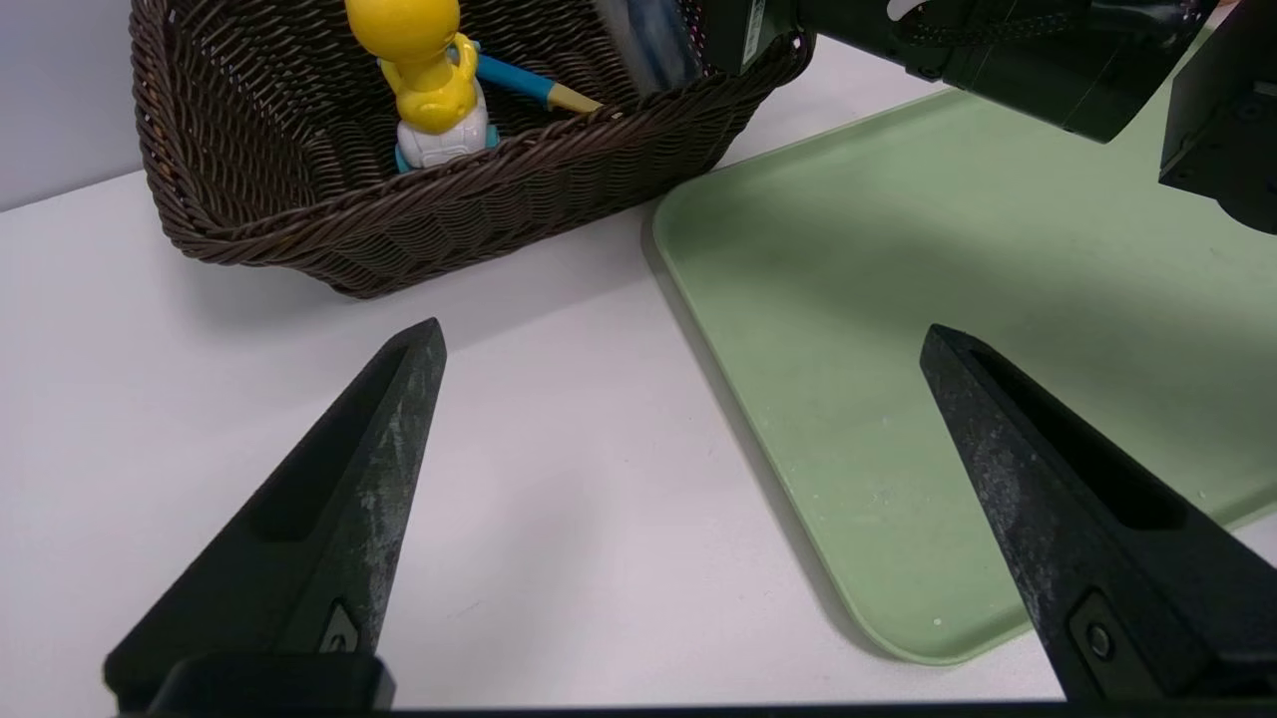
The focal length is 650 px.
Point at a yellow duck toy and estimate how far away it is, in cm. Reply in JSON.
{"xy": [405, 28], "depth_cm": 29.2}
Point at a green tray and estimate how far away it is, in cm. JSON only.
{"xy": [951, 215], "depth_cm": 35.6}
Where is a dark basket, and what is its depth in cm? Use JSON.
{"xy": [267, 118], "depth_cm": 36.9}
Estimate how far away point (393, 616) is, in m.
0.280
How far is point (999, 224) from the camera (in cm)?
35.1
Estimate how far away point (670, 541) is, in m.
0.287
